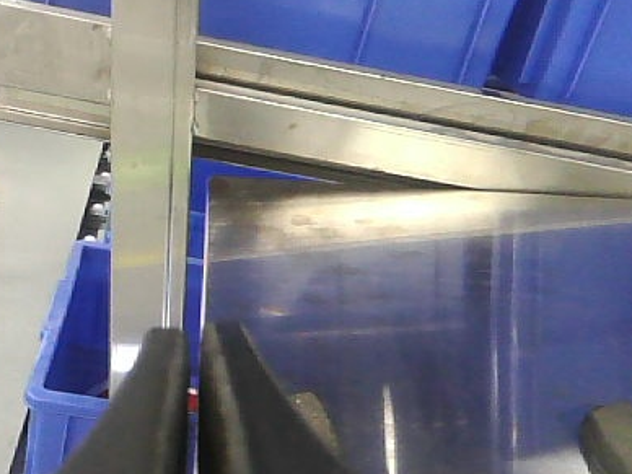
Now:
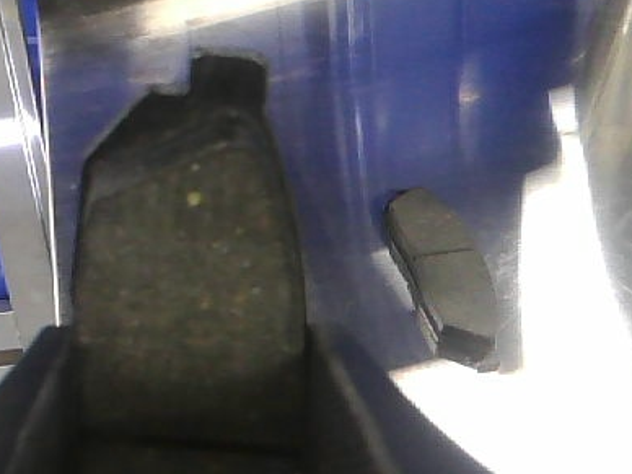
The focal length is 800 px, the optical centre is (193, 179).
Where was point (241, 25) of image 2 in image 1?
[413, 230]
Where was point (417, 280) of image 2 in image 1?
out of view
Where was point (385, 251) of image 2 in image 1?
[585, 465]
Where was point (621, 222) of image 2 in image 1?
out of view
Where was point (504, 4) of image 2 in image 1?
out of view
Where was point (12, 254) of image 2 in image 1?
hidden
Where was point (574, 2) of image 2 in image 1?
out of view
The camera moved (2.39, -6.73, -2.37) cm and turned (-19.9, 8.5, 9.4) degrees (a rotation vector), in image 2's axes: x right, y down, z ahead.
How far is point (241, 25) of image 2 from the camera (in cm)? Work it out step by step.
Match in image 1: (413, 230)
Lens distortion: small
Without the rotation = (413, 230) rotated by (19.9, -8.5, -9.4) degrees = (278, -79)
Shift in y = -79 - 25 = -104 px
Pixels from centre = -79 - 179 = -258 px
Depth = (focal length * move down - pixels from centre * move ahead) / shift = (800 * (-6.73) - (-258) * (-2.37)) / (-104) = (-5384 - 611.46) / (-104) = -5995.46 / (-104) = 57.6 cm
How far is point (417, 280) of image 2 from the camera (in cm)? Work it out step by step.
Match in image 1: out of view, so can't triangulate
Depth ~ 38.8 cm
